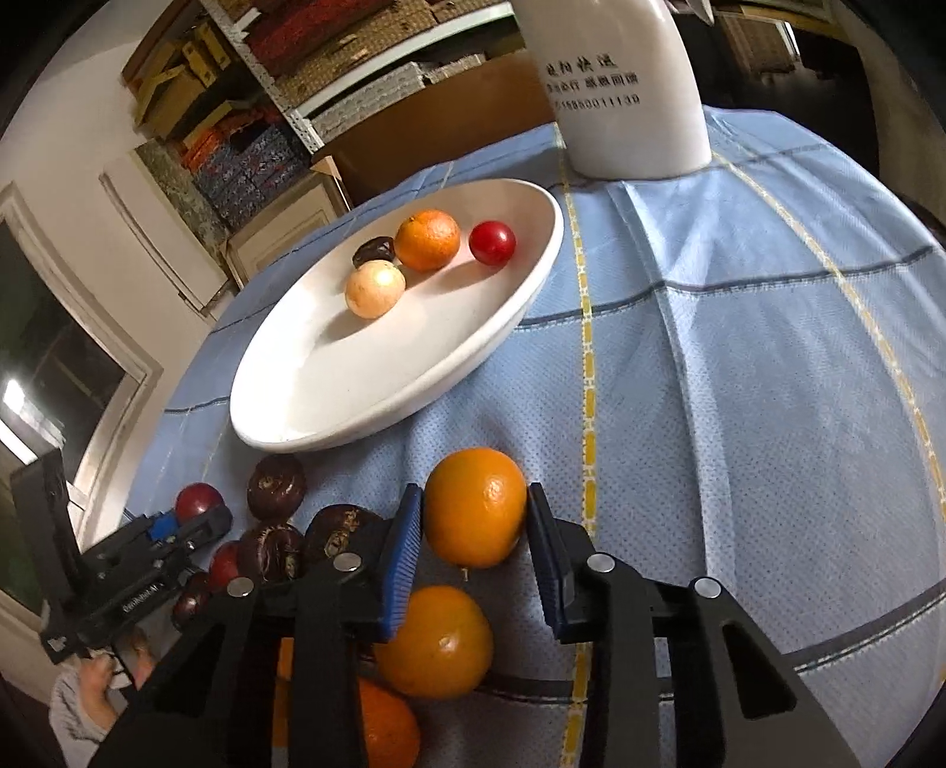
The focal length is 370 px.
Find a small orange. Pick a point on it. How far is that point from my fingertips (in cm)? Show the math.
Where the fingertips would meet: at (478, 503), depth ≈ 12.9 cm
Small orange: at (474, 507), depth ≈ 10.5 cm
Forward = object depth − fingertip depth = 10.5 − 12.9 = -2.4 cm
Right of the fingertips ≈ -0.1 cm
Down from the fingertips ≈ -0.5 cm
Total distance = √(forward² + right² + down²) = √((-2.4)² + (-0.1)² + (-0.5)²) = 2.5 cm
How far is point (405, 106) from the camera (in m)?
0.794
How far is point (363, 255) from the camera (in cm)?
27.9
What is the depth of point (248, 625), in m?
0.052
